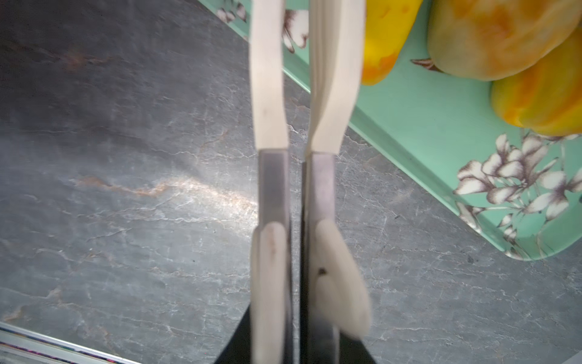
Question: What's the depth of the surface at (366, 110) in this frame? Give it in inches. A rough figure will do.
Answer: Looks like 7 inches.

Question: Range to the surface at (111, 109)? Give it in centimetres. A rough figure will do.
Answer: About 18 centimetres from the camera.

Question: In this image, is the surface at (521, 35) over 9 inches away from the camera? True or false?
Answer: false

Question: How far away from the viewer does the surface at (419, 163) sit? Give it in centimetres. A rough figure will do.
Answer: I'd estimate 19 centimetres.

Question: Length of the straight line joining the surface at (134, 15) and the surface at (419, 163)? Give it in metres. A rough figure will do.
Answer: Just about 0.26 metres.

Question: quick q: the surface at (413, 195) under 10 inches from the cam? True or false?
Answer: true

